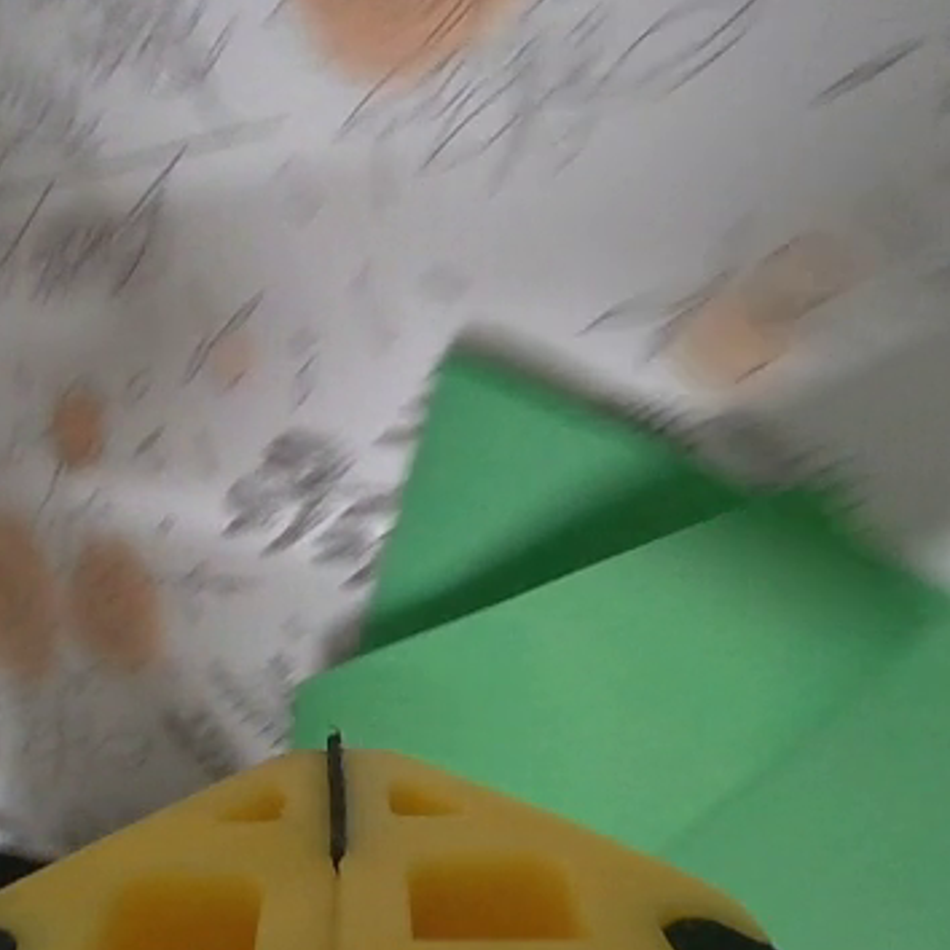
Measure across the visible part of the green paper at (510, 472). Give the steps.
Real size ~ 3.5 cm
Edges: (463, 354), (553, 578)
Size in pixels = sqrt((553 - 463)**2 + (578 - 354)**2) = 241 px
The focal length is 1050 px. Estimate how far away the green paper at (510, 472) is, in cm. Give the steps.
Distance = focal length * real size / size in pixels = 1050 * 3.5 / 241 = 15.2 cm
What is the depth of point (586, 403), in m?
0.143
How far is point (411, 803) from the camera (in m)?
0.081
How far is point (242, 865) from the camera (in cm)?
7.1
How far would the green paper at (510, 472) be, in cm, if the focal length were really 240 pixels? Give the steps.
Distance = focal length * real size / size in pixels = 240 * 3.5 / 241 = 3.5 cm
